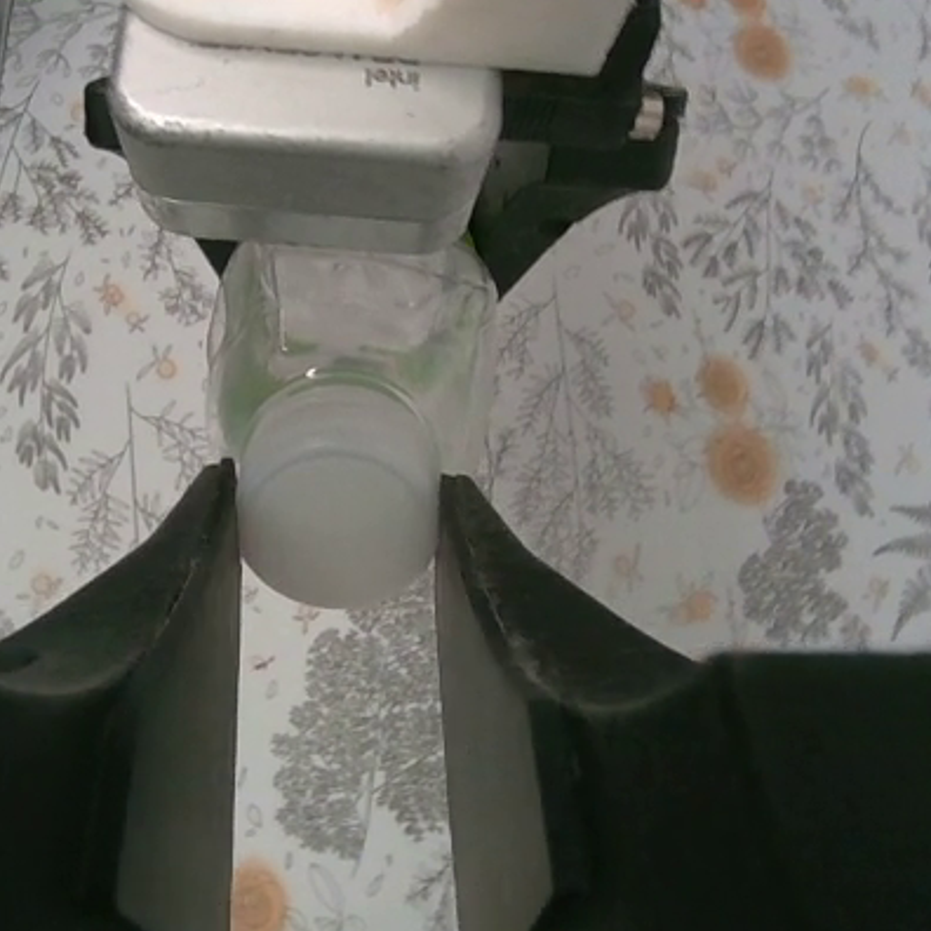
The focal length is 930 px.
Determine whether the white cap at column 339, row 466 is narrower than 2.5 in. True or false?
true
